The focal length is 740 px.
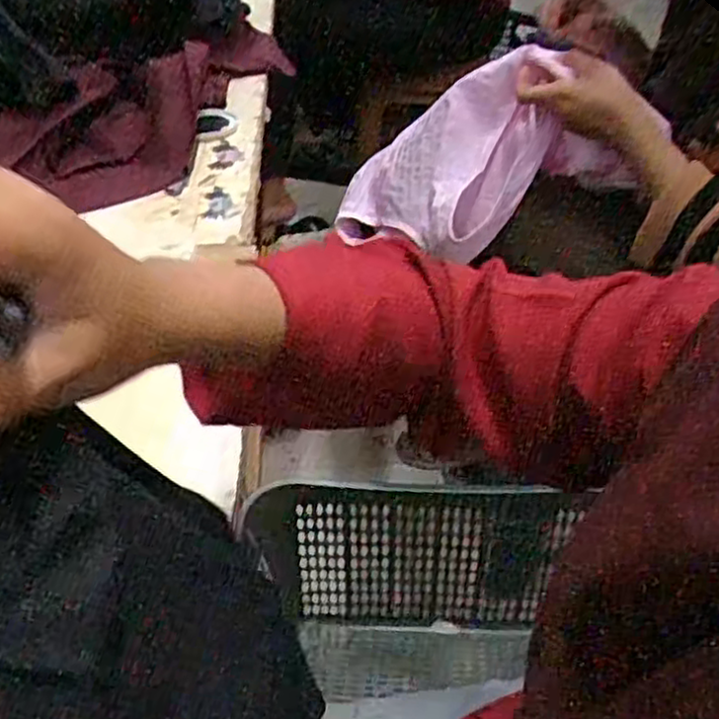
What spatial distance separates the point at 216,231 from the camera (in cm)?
71.0

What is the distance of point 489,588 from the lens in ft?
3.786

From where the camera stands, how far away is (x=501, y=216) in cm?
87.8

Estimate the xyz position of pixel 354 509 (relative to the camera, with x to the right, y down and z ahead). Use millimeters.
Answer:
(-8, 215, 1069)

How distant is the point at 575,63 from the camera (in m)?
0.795

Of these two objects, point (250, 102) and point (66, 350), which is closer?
point (66, 350)

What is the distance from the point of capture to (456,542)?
1.107 m

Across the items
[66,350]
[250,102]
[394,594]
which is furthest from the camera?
[394,594]

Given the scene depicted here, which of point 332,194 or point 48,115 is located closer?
point 48,115

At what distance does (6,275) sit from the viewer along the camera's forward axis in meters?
0.189

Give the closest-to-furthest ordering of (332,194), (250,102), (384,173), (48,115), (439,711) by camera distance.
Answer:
(439,711), (48,115), (250,102), (384,173), (332,194)

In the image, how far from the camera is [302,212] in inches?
71.22

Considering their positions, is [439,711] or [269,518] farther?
[269,518]

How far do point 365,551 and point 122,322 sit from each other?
94.9cm

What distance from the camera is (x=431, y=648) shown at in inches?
46.43

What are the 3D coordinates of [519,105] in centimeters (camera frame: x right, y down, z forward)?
(17.5, -27.9, 81.8)

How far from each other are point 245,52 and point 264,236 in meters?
0.662

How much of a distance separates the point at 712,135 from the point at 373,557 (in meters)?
0.725

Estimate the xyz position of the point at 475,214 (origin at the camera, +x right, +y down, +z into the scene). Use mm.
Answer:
(137, -171, 878)

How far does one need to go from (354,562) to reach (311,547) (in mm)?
71

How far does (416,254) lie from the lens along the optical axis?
391 mm

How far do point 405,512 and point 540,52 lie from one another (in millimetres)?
625

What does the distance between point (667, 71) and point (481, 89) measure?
193 mm
